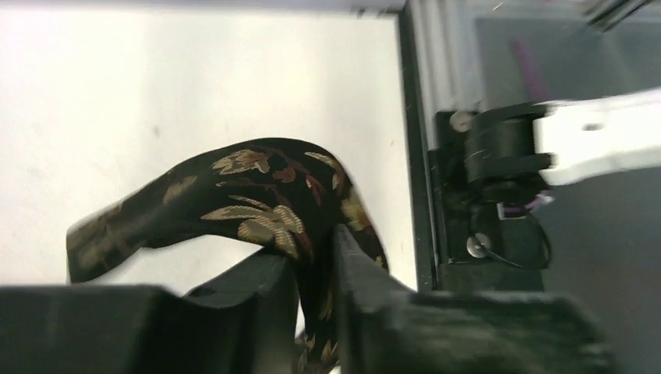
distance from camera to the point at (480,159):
0.318 m.
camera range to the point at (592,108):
0.266 m.
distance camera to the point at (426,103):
0.458 m.
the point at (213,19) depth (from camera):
0.460 m.
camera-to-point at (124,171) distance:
0.405 m.
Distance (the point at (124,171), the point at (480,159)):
0.401 m.
